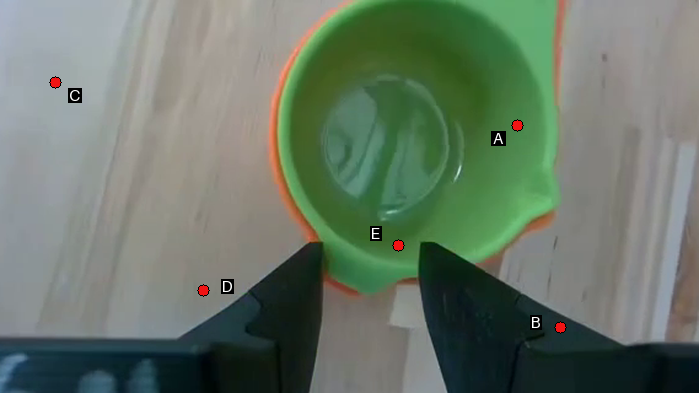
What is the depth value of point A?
Point A sits about 12.4cm away.
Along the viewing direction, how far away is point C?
It's roughly 14.8cm from the lens.
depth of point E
Roughly 13.1cm.
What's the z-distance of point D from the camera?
The depth is 15.5cm.
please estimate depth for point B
That's 6.3cm.
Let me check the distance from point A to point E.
The distance is about 5.3cm.
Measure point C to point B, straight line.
It's about 18.0cm.
